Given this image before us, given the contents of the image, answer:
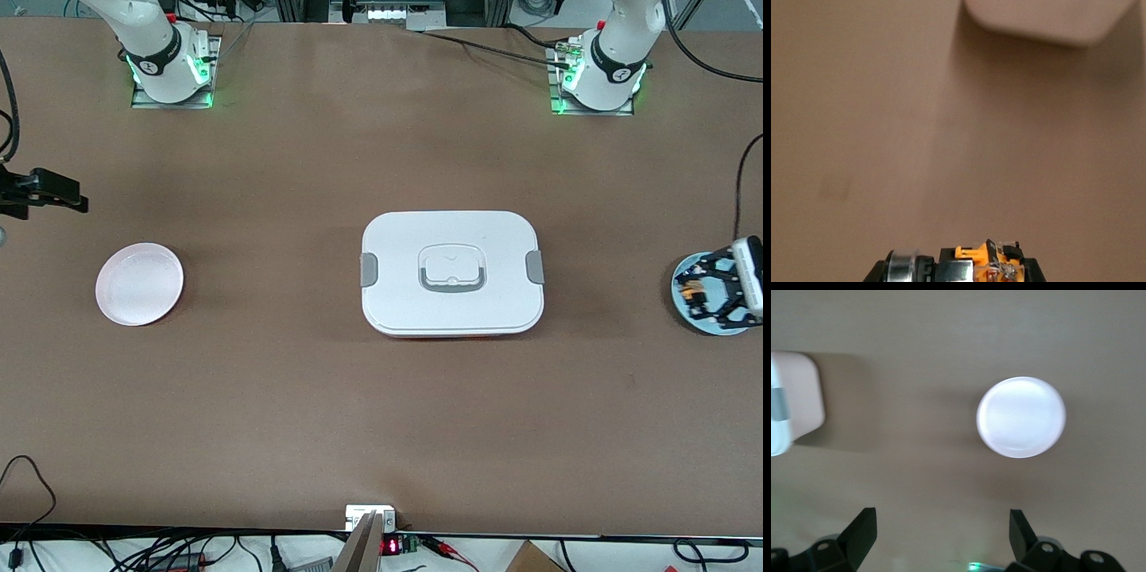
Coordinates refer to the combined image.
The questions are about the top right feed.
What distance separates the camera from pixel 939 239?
0.29m

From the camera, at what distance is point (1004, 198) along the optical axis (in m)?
0.31

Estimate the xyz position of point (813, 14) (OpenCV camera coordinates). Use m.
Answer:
(-0.179, -0.156, 0.390)

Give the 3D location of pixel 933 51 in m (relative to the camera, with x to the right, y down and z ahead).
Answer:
(-0.030, -0.110, 0.378)

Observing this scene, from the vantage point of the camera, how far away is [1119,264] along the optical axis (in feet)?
0.94

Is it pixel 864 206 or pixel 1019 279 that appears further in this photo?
pixel 864 206

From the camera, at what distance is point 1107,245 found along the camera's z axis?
0.29m

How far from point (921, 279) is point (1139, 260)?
0.26 meters

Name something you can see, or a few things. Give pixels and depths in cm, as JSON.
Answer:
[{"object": "white box", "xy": [1058, 4], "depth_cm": 31.4}]

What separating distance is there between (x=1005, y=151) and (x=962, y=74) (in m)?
0.11

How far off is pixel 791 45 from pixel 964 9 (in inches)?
8.59

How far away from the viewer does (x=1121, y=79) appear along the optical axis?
37.8 centimetres

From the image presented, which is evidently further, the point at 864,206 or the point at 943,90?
the point at 943,90

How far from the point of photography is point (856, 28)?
15.19 inches

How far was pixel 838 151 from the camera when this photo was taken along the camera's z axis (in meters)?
0.32

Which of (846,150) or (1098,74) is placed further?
(1098,74)

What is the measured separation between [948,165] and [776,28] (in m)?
0.27

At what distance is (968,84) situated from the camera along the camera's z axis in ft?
1.19
